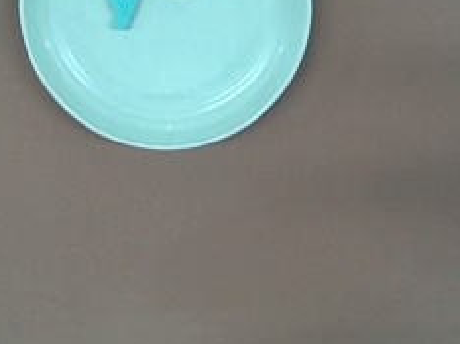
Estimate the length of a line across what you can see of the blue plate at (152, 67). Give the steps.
Real span ≈ 19.8 cm
Opposite edges: (20, 4), (309, 4)
Apparent span = 309 - 20 = 289 px
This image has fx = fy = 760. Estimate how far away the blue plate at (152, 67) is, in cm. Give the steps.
Distance from the camera = focal length * real span / apparent span = 760 * 19.8 / 289 = 52.1 cm
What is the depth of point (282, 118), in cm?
56.5
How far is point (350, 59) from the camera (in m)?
0.552
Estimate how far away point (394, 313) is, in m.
0.611
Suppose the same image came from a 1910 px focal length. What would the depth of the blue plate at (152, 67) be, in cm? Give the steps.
Distance from the camera = focal length * real span / apparent span = 1910 * 19.8 / 289 = 130.9 cm
